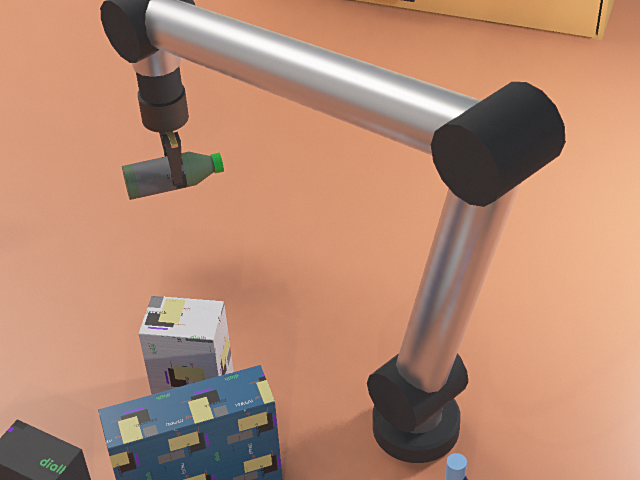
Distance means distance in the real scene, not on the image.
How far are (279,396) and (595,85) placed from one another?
889mm

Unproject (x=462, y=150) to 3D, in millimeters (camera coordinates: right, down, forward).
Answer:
(133, -83, 1058)

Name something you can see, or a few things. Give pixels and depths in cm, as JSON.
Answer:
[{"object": "box", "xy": [184, 342], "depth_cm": 143.7}]

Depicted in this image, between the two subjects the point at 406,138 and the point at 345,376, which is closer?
the point at 406,138

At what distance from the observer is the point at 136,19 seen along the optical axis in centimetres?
144.0

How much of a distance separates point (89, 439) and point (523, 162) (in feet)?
2.477

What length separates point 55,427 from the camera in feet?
5.018

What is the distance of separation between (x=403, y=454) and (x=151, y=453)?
33.4 cm

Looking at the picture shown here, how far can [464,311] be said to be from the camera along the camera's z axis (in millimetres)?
1263

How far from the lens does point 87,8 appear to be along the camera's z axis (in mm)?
2298

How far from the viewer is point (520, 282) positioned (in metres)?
1.696

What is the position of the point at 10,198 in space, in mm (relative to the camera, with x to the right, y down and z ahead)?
(-511, -69, 1877)

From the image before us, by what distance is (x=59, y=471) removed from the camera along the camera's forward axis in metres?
1.381

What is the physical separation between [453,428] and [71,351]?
559mm

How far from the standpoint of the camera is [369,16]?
7.347ft

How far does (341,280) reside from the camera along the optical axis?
5.617ft

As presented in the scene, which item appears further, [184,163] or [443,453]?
[184,163]

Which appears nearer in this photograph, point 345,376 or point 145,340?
point 145,340
